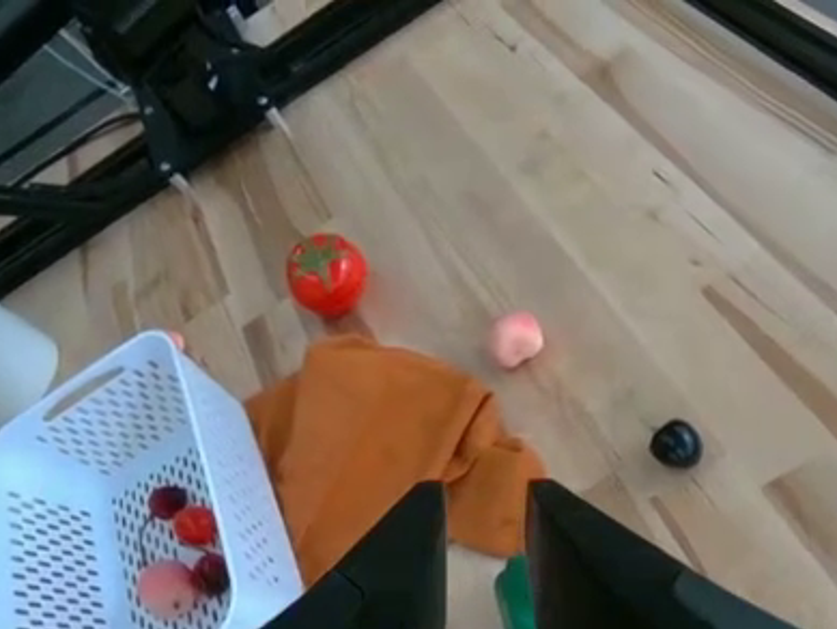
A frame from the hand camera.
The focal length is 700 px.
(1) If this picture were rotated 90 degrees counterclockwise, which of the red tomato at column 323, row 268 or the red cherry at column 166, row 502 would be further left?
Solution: the red tomato
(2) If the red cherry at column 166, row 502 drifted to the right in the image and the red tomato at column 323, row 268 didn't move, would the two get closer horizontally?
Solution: yes
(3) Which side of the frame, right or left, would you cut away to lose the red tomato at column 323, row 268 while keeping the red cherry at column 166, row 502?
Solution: right
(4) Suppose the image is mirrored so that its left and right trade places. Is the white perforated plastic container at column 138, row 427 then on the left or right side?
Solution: right
